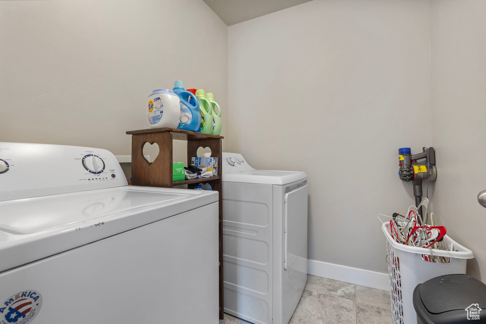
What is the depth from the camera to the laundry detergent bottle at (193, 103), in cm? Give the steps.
Opposite edges: (191, 88), (198, 132)
True size parallel to the image plane ~ 24.2 cm
Size in the image = sqrt((198 - 191)**2 + (132 - 88)**2) = 45 px
Focal length ~ 230 px
Distance = focal length * true size / size in the image = 230 * 24.2 / 45 = 123.7 cm
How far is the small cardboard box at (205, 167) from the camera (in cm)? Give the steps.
Opposite edges: (191, 164), (217, 164)
True size parallel to the image plane ~ 15.5 cm
Size in the image = 217 - 191 = 26 px
Distance = focal length * true size / size in the image = 230 * 15.5 / 26 = 137.1 cm
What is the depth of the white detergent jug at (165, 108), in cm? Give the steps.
Opposite edges: (163, 88), (163, 127)
True size parallel to the image plane ~ 18.6 cm
Size in the image = 127 - 88 = 39 px
Distance = focal length * true size / size in the image = 230 * 18.6 / 39 = 109.7 cm
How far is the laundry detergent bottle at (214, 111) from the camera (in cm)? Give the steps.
Opposite edges: (211, 92), (218, 135)
True size parallel to the image plane ~ 27.0 cm
Size in the image = sqrt((218 - 211)**2 + (135 - 92)**2) = 44 px
Distance = focal length * true size / size in the image = 230 * 27.0 / 44 = 141.1 cm
